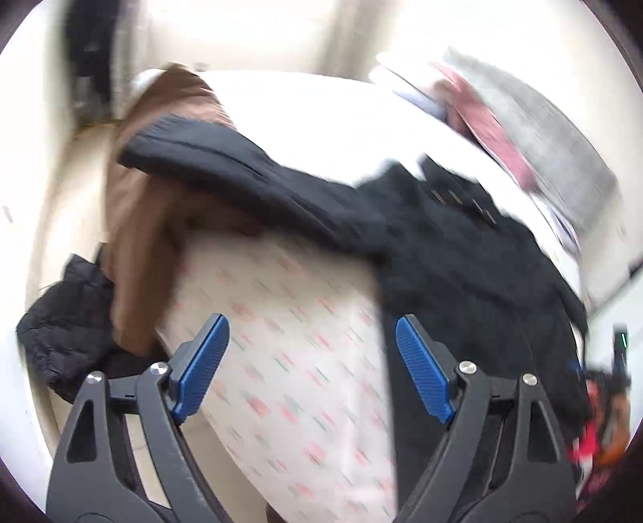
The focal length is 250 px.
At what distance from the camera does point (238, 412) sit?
17.4 cm

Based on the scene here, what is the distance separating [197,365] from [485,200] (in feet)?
2.210

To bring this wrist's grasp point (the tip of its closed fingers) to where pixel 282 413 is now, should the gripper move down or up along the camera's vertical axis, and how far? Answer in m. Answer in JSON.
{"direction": "down", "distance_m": 0.102}

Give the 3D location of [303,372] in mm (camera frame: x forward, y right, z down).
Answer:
(213, -9, 109)

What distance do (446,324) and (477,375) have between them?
0.221 m

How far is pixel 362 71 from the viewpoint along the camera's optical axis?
207.0 centimetres

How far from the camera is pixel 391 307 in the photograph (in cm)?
26.1

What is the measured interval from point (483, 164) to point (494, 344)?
1.108m

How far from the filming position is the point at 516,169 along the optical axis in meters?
1.007

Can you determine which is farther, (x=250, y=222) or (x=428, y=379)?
(x=250, y=222)

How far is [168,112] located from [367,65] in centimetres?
249.8

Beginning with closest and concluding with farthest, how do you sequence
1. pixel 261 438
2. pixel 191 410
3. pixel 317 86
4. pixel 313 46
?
pixel 191 410 → pixel 261 438 → pixel 317 86 → pixel 313 46

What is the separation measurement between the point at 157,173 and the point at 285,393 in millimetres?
248

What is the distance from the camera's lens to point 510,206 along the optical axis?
0.717 m

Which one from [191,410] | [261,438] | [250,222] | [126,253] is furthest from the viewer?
[250,222]

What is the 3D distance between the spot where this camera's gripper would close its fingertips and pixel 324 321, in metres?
0.128

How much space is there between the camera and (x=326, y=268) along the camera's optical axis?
0.982ft

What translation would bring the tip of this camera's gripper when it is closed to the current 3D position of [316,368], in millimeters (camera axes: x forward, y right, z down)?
(88, 4, 72)

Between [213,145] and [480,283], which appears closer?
[213,145]

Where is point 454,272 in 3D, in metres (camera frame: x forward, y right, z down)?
(0.302, 0.195, 0.024)

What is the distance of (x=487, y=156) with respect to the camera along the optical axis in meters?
1.137

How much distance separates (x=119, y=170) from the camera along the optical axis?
293 millimetres

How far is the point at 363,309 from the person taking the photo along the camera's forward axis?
0.899 feet

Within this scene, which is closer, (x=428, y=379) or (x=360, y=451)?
(x=428, y=379)

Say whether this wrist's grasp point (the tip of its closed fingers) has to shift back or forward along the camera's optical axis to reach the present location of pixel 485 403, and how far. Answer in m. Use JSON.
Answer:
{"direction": "back", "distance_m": 0.082}

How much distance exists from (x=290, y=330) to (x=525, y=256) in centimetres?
52.2

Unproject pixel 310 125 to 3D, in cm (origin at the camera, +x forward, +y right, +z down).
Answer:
(59.5, -0.6, -34.1)
